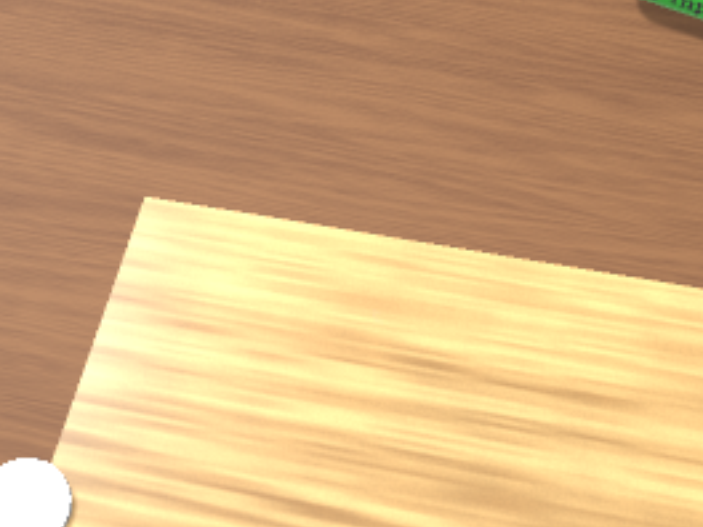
Depth of the coin near (22, 507) from the viewer? No need to be exact.
=> 27 cm.
How far off is the spot at (493, 453) from whoever took this picture? No need to be exact.
=> 28 cm.
How far off is the spot at (600, 59) from whoever took this picture? No need to be exact.
=> 34 cm.
